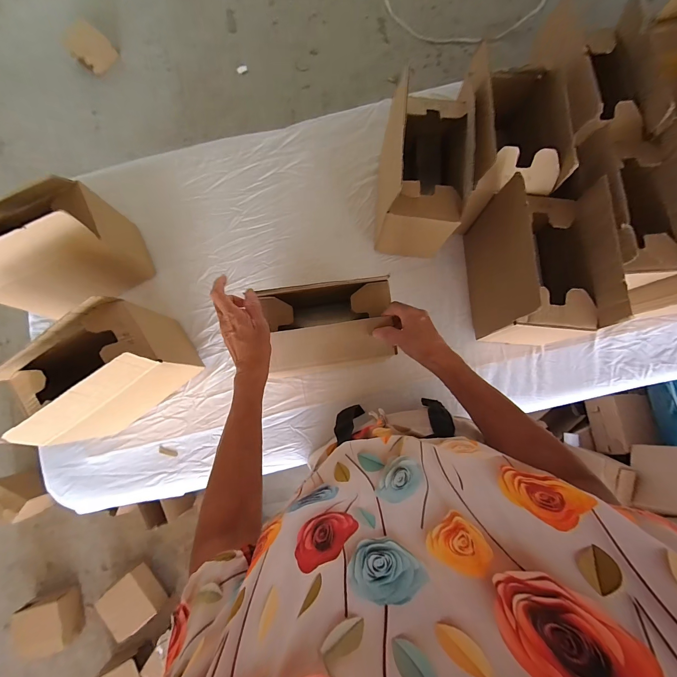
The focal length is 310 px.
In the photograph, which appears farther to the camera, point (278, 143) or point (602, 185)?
point (278, 143)

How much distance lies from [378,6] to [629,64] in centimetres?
178.5

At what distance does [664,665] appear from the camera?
137mm

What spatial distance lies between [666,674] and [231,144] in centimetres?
97.7

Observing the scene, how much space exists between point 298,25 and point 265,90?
1.448 ft

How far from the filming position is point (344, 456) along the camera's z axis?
32.3 cm

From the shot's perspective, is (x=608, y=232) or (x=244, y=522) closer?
(x=244, y=522)

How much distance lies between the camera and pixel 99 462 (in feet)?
2.14

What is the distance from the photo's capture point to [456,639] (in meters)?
0.14

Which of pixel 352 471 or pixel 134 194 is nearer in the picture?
pixel 352 471

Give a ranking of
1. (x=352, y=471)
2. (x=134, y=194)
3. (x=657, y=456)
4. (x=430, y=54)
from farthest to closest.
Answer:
1. (x=430, y=54)
2. (x=657, y=456)
3. (x=134, y=194)
4. (x=352, y=471)

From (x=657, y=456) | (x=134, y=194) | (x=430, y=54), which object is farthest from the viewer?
(x=430, y=54)

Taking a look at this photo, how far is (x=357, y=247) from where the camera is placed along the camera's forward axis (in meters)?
0.70

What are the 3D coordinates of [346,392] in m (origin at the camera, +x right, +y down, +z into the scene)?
(0.018, 0.115, 0.654)

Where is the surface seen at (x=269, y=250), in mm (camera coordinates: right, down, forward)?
(-159, -203, 707)

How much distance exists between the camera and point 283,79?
1.61 m

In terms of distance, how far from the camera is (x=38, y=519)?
127.5cm

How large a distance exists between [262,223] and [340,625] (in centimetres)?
71.8

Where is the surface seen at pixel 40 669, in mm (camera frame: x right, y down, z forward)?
(-1219, 1353, 1251)

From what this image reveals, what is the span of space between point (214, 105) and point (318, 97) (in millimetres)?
546

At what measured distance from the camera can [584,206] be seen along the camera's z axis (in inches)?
19.59

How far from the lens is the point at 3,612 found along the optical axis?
4.068ft

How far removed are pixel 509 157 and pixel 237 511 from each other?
2.072 feet
